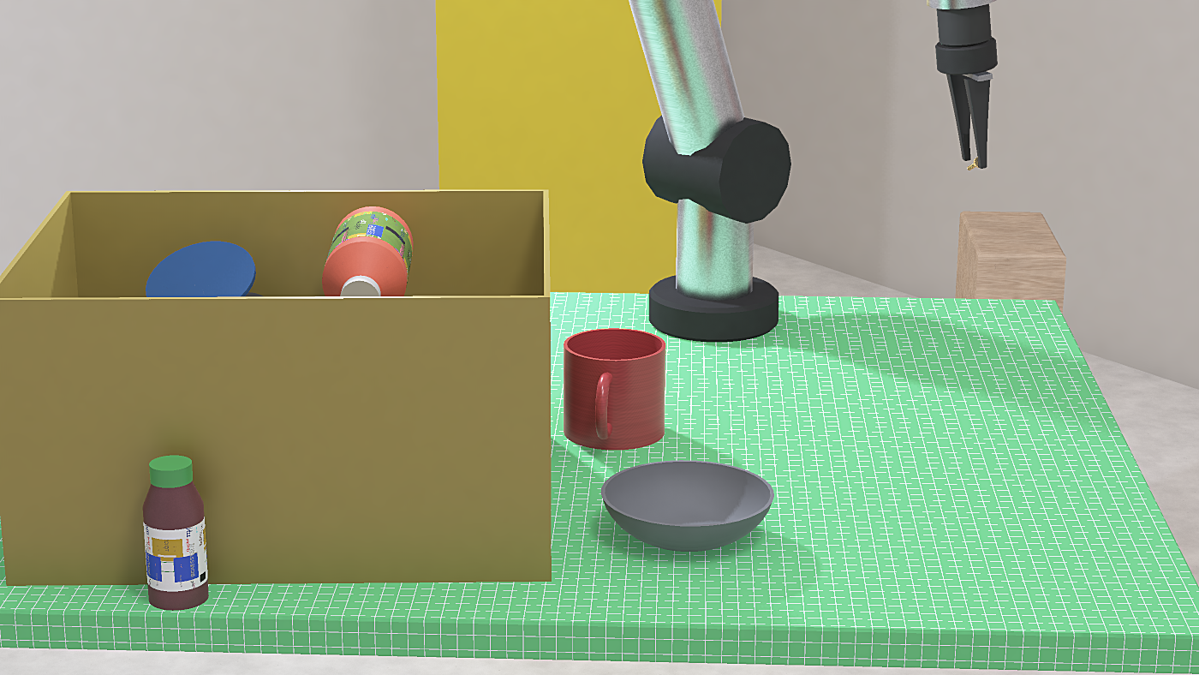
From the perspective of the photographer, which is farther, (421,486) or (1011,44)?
(1011,44)

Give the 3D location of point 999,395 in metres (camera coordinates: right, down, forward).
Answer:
(0.364, 0.053, 2.046)

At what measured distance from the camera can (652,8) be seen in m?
2.067

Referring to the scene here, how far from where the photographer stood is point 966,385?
2070 millimetres

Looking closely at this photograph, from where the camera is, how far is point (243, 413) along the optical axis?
1.612 meters

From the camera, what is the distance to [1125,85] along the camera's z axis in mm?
4198

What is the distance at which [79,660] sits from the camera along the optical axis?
10.265ft

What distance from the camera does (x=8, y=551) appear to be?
1.641m

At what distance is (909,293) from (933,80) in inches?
18.32

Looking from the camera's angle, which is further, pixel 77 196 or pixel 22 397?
pixel 77 196

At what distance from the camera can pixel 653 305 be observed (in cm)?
221.7

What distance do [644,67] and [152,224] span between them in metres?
1.789

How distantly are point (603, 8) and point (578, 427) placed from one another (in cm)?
173.0

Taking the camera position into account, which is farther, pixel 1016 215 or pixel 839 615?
pixel 1016 215

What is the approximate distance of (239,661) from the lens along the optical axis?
3125mm

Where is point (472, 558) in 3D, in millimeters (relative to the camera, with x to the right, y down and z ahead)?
(-93, 162, 1652)

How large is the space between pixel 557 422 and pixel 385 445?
372 mm

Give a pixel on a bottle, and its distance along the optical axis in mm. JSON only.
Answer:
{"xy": [369, 255], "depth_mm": 1721}
